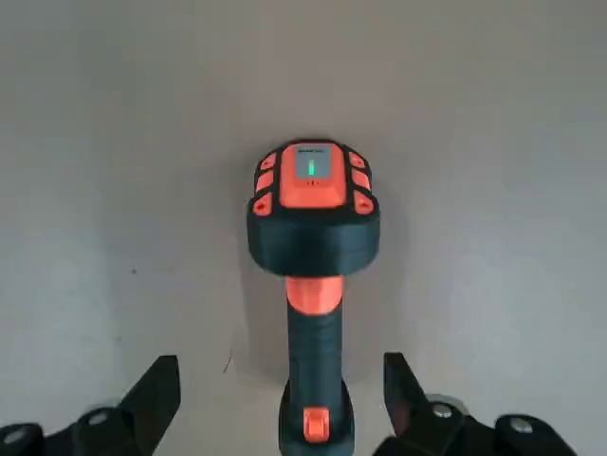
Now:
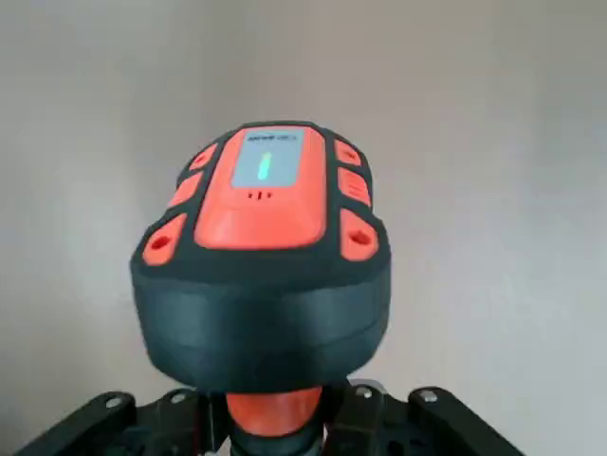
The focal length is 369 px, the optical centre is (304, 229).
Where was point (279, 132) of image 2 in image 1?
moved
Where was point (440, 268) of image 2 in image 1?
[455, 301]
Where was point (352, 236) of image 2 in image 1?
moved
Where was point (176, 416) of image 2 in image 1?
on the gripper
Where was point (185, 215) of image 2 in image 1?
moved
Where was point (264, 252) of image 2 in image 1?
moved
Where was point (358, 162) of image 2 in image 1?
moved
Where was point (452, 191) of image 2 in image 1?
[467, 188]
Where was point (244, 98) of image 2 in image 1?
[140, 64]
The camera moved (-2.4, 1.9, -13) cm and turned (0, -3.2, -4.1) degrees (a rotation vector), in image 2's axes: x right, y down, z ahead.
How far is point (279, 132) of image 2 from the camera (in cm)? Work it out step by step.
In image 1: it moved, so can't triangulate
Depth by eye ~ 13.5 cm
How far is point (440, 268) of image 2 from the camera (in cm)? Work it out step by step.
In image 1: (455, 301)
Lens distortion: small
Without the rotation = (455, 301) rotated by (0, 3.2, 4.1) degrees = (474, 314)
Parallax in y = 314 - 268 = 46 px
Pixels from centre = 314 - 229 = 85 px
Depth = (focal length * move down - pixels from centre * move ahead) / parallax = (369 * 1.9 - 85 * (-13)) / 46 = (701.1 - (-1105)) / 46 = 1806.1 / 46 = 39.3 cm
